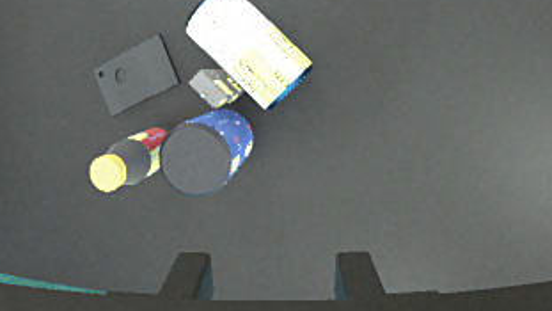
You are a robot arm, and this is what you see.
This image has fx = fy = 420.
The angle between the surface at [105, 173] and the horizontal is 0 deg.
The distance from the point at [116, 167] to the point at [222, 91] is 11.3 centimetres.
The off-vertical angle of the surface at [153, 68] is 90 deg.
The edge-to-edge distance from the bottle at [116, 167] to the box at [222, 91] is 7.8 centimetres.
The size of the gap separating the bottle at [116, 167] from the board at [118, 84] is 3.3 centimetres.
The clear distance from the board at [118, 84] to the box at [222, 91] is 4.0 centimetres.
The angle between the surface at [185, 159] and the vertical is 90 deg.
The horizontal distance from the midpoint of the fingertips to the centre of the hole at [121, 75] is 22.1 centimetres.
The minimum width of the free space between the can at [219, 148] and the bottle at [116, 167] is 2.2 centimetres.
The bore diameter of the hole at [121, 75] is 1.7 centimetres.
